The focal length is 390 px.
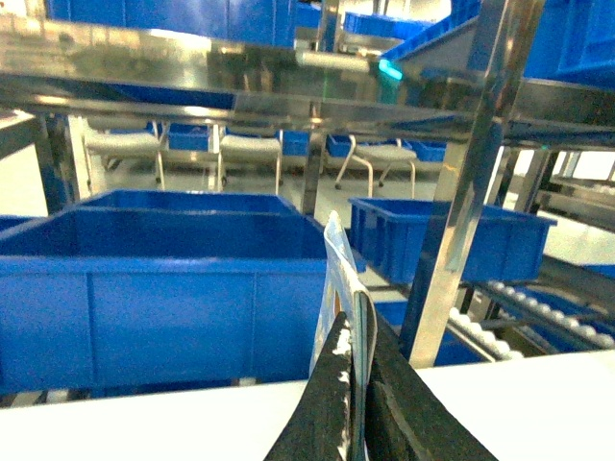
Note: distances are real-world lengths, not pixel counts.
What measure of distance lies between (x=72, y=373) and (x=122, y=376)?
0.184ft

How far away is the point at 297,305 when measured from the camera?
19.72 inches

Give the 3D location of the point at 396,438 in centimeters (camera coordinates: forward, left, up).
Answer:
(6.8, -1.4, -3.6)

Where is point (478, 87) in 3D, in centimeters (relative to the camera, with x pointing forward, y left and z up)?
(34.6, -14.5, 13.5)

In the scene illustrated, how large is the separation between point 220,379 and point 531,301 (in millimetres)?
729

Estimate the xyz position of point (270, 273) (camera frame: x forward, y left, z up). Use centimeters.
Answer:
(47.9, 5.6, -4.4)

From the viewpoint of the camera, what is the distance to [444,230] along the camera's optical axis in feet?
1.34

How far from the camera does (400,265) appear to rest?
93.3 cm

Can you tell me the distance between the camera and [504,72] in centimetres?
34.3

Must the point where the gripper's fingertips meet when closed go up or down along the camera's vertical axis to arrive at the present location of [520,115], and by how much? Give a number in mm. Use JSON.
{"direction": "up", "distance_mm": 140}

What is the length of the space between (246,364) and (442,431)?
18.98 inches

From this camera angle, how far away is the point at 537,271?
1040mm

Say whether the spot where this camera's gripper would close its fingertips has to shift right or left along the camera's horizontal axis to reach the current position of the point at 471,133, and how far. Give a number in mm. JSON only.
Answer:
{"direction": "right", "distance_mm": 138}

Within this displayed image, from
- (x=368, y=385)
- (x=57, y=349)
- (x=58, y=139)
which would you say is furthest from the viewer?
(x=58, y=139)

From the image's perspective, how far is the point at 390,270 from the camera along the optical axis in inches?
37.20

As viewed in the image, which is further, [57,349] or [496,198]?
[496,198]

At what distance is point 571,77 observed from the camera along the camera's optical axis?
41.0cm

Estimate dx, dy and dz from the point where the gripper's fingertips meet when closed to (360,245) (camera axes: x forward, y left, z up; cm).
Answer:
(101.8, -12.0, 0.2)

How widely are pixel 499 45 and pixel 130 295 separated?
460 mm

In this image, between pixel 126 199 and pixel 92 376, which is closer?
pixel 92 376

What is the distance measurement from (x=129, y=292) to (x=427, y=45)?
0.48 meters

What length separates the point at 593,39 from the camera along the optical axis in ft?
1.25

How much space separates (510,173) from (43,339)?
1279mm

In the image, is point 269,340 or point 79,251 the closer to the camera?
point 269,340

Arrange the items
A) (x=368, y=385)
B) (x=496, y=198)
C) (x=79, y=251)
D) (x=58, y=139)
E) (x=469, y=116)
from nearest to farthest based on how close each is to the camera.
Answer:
(x=368, y=385) < (x=469, y=116) < (x=79, y=251) < (x=58, y=139) < (x=496, y=198)

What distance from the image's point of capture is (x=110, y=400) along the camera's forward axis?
0.40m

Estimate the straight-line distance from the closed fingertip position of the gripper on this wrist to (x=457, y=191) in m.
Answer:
0.33
